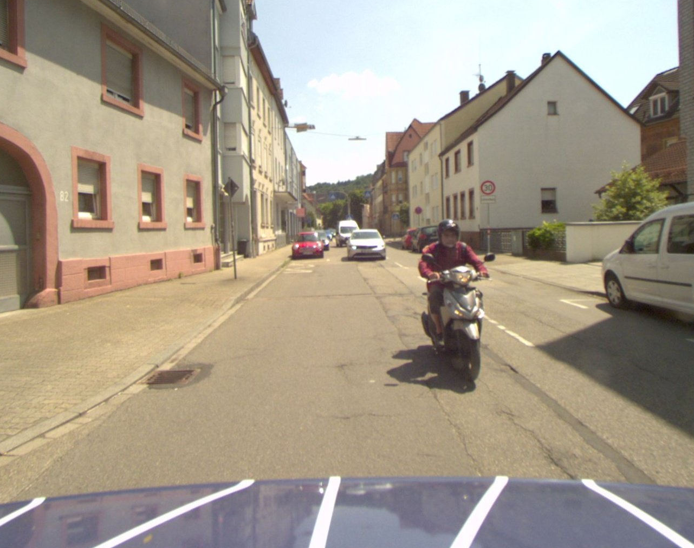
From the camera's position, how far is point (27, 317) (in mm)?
9330

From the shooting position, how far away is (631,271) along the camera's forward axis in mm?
8193

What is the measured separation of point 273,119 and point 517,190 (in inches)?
686

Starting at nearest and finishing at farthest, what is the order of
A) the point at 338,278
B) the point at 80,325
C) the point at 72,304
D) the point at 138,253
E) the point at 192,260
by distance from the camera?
the point at 80,325, the point at 72,304, the point at 138,253, the point at 192,260, the point at 338,278

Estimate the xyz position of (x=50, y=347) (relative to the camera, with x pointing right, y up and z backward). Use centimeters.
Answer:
(-426, -103, -708)

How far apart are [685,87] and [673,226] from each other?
6114mm

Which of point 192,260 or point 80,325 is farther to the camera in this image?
point 192,260

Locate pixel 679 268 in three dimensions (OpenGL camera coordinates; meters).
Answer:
(4.53, 0.10, -6.87)

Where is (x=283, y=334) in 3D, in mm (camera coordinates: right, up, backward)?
(-1033, -934, -7956)

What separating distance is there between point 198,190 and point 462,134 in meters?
21.4

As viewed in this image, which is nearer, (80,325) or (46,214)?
(80,325)

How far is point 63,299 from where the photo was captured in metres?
9.99

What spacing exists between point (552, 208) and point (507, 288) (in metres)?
17.6

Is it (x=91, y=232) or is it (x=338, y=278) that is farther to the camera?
(x=338, y=278)

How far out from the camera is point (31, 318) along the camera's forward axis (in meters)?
9.21

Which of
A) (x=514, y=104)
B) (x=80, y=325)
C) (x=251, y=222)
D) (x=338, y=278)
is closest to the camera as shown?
(x=80, y=325)

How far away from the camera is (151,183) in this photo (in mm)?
13615

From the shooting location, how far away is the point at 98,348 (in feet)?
23.3

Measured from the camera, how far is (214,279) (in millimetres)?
15389

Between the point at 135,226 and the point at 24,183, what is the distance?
3.47 m

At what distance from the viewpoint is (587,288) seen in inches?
477

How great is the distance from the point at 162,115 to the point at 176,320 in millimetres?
7402

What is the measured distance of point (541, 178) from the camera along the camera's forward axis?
28231 mm
